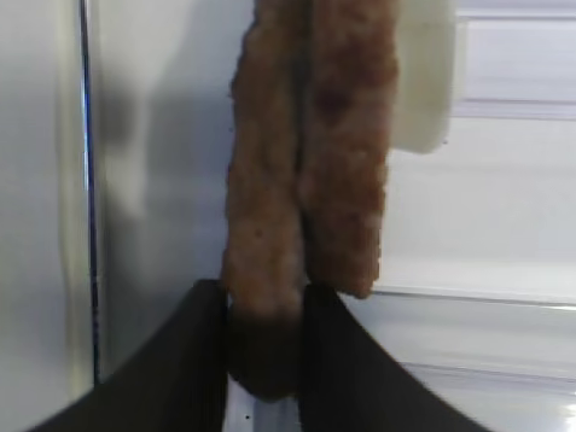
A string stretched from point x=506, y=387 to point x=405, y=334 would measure 3.7 cm.
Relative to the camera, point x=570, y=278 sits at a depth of 18.7 cm.
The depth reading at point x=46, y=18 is 18.3 cm.
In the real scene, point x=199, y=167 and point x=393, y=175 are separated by 6.2 cm, point to point.
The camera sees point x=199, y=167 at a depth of 19.1 cm.
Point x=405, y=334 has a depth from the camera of 19.9 cm.
